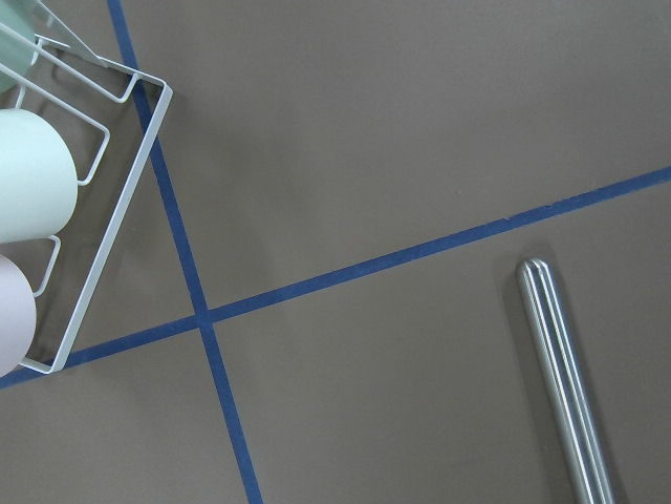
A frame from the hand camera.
Input: Checking: how far is the cup rack located at [112, 229] from my camera right now, in mm? No need to be exact.
Output: 359mm
Input: The spot at [552, 400] — depth, in mm? No need to be exact.
Output: 346mm
Input: Say how far the cup rack located at [112, 229] is from the spot at [129, 329]. Use mm. No need to be exact.
Output: 74mm
Input: How far from the camera would you say the spot at [200, 303] is, in mm? No need to be exact.
Output: 357mm
Input: How far away does the spot at [129, 329] sit from the point where this was shot, in mm? No need to be exact.
Output: 356mm
Input: Give the depth of the spot at [596, 375] relative to the camera. Use mm. No need to be exact.
Output: 348mm
Input: How far off is the spot at [626, 302] from whoever took this picture, in mm? No need to be exact.
Output: 352mm
Input: From this vantage point, how far off is the spot at [408, 339], in mm? No need to be exact.
Output: 352mm
